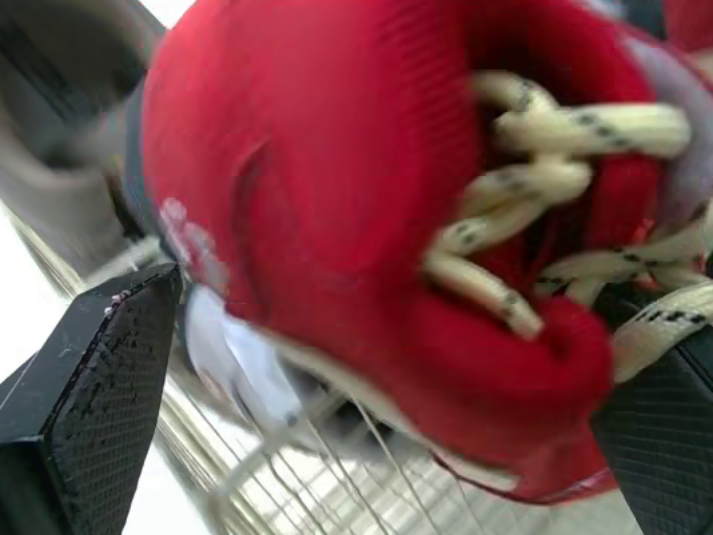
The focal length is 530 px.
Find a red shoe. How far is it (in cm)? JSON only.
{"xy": [322, 139], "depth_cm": 6.1}
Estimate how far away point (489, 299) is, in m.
0.066
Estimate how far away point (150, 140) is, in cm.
8.3
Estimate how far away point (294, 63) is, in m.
0.062
